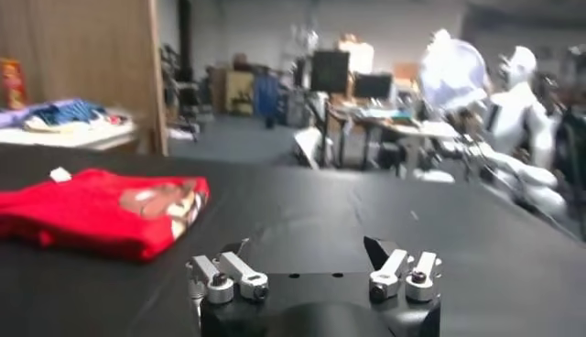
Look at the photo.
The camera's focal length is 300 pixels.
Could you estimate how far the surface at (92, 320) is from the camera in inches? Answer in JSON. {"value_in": 10.7}
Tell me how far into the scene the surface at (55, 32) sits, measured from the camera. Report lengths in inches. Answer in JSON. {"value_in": 57.3}
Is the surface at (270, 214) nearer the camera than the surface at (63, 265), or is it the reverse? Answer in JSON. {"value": "surface at (63, 265)"}
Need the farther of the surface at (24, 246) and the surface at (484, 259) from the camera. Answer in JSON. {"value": "surface at (484, 259)"}
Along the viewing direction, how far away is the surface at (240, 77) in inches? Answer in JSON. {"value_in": 213.3}
